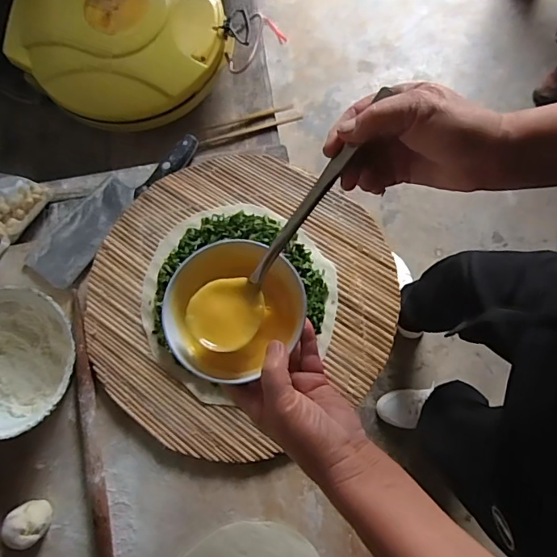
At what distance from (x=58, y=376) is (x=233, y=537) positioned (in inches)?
11.59

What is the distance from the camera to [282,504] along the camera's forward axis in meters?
0.547

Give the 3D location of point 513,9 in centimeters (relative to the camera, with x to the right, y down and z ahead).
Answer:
(70.8, -81.1, 137.9)

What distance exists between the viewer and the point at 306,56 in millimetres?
1402

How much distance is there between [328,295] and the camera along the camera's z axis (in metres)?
0.584

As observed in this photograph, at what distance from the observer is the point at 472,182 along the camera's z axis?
1.125 ft

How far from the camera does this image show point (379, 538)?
332mm

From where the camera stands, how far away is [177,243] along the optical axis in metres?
0.611

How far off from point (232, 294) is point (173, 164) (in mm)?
333

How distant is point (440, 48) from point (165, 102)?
106.5 cm

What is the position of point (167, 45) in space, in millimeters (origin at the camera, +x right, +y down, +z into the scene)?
(-170, -356, 701)

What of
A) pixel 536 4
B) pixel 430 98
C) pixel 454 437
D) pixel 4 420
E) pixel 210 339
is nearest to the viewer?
pixel 430 98

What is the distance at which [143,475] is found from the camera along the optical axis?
1.854 feet

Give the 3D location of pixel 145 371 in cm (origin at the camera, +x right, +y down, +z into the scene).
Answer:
(-16.6, 11.6, 57.6)

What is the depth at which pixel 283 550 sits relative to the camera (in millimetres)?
536

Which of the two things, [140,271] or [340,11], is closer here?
[140,271]

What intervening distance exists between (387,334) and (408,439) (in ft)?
2.287

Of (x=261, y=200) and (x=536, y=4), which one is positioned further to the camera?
(x=536, y=4)

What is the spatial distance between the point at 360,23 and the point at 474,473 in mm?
1348

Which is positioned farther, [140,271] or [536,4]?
[536,4]

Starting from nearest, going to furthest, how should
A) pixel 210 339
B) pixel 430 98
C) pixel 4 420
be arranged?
pixel 430 98, pixel 210 339, pixel 4 420

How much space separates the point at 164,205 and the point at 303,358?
0.323m

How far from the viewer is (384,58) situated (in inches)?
55.62
